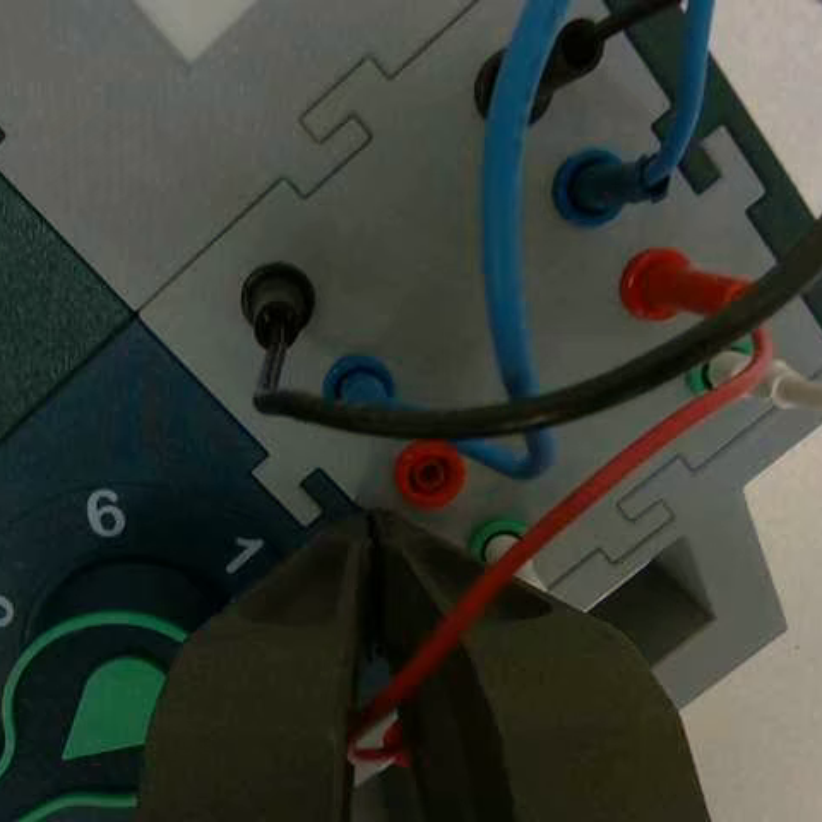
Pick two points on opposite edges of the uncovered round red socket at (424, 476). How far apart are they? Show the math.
Actual span ≈ 1.4 cm
Edge pixels: (394, 476), (466, 476)
Span in the image = 466 - 394 = 72 px
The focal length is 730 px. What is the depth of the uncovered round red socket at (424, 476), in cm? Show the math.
Distance from the camera = focal length × actual span / span in the image = 730 × 1.4 / 72 = 14.2 cm
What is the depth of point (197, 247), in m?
0.133
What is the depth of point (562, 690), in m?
0.072
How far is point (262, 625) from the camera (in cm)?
8.7
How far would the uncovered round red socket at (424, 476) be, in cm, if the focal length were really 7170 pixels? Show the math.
Distance from the camera = focal length × actual span / span in the image = 7170 × 1.4 / 72 = 139.4 cm
